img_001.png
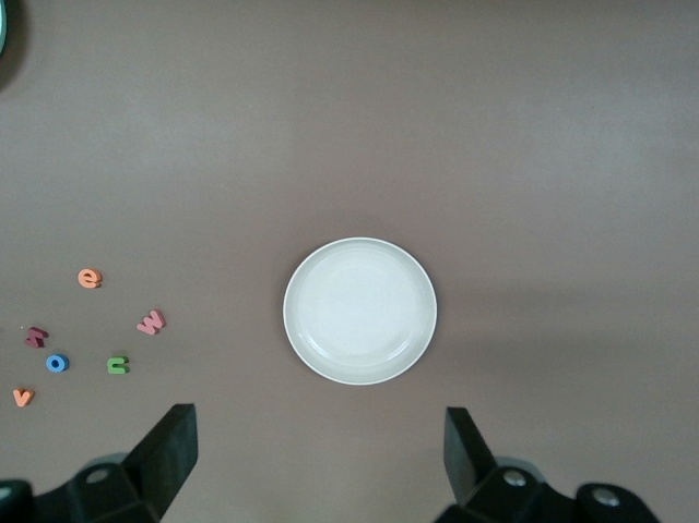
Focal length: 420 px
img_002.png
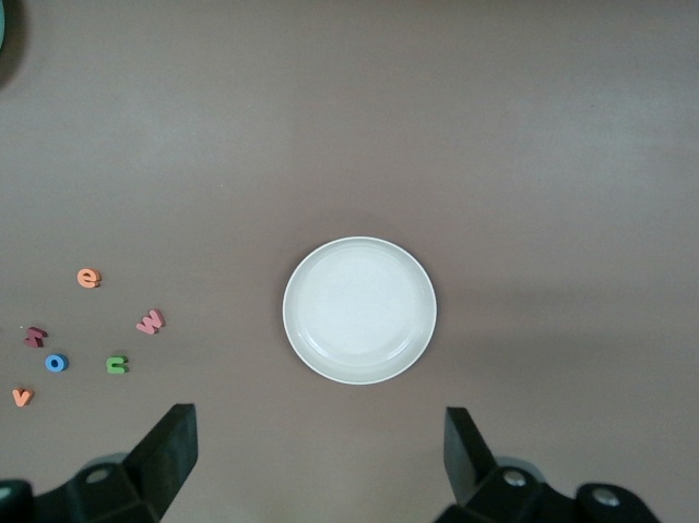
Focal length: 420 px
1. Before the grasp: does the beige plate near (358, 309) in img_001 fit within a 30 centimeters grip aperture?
yes
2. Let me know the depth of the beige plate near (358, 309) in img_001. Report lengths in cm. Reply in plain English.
Its depth is about 56.7 centimeters.
